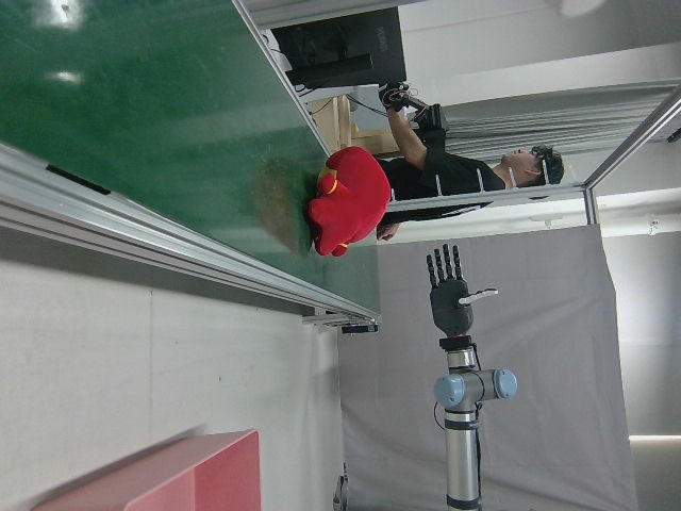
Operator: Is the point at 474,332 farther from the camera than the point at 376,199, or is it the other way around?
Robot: the point at 474,332
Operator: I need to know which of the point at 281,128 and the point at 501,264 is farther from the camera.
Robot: the point at 501,264
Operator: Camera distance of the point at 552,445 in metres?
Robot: 1.58 m
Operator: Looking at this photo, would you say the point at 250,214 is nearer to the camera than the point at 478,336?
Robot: yes
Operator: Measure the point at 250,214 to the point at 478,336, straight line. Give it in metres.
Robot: 1.37 m
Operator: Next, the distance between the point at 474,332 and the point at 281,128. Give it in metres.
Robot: 1.28 m
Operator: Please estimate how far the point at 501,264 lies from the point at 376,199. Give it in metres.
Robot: 1.08 m
